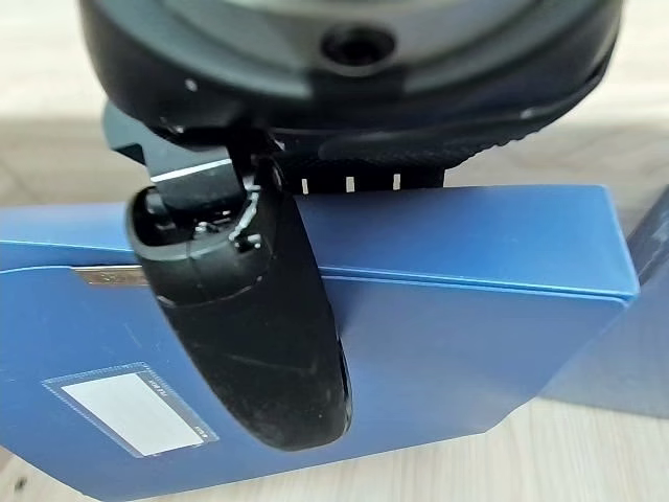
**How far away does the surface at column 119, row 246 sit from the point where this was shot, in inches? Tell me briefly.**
Looks like 3.3 in.

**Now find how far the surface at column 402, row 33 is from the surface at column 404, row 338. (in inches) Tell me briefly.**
Roughly 3.4 in.

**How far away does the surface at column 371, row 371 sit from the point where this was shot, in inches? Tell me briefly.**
4.8 in or so.

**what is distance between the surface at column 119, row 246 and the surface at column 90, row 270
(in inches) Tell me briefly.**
Looks like 0.5 in.

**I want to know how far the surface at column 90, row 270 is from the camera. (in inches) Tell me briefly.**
Somewhere near 3.5 in.

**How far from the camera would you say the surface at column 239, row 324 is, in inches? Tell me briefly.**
2.6 in from the camera.

